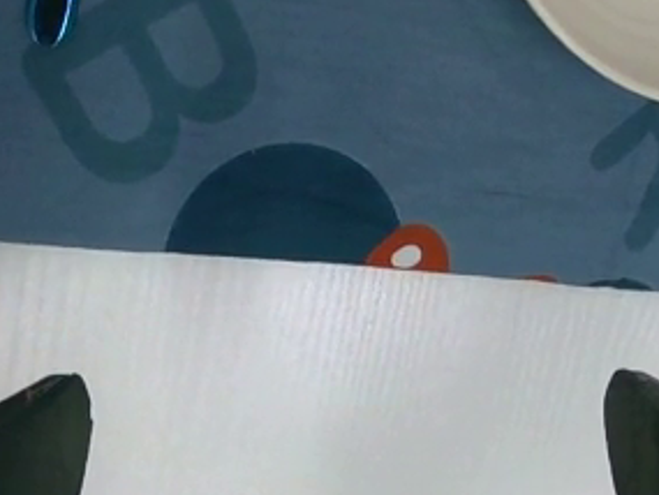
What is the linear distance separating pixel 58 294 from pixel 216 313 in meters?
0.046

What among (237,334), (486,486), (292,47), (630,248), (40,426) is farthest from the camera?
(486,486)

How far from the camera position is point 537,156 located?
11.14 inches

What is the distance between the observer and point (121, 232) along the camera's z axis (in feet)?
0.827

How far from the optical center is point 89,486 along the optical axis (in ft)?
0.914

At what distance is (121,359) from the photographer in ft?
0.879

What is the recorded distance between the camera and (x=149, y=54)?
0.240 m

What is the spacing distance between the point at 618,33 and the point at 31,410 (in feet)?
0.673

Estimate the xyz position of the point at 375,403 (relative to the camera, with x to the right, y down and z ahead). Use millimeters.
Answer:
(15, 52, 300)

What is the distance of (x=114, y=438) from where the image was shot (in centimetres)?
27.6

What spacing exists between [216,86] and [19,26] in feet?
0.171

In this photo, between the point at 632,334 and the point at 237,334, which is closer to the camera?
the point at 237,334

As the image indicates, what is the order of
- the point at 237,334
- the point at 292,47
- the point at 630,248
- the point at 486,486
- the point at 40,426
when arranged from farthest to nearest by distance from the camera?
1. the point at 486,486
2. the point at 630,248
3. the point at 237,334
4. the point at 292,47
5. the point at 40,426

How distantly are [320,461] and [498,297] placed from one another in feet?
0.265

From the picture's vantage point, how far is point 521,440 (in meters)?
0.324

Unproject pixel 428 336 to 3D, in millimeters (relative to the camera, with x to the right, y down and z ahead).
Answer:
(33, 29, 297)

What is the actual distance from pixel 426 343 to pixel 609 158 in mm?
84

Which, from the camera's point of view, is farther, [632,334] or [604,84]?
[632,334]

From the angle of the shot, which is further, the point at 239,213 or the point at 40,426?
the point at 239,213

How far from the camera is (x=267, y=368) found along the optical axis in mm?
283

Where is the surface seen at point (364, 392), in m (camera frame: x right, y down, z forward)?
(0.011, 0.048, 0.297)

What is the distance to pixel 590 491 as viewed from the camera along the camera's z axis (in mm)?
343

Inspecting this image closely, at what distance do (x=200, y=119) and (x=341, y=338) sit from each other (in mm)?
84
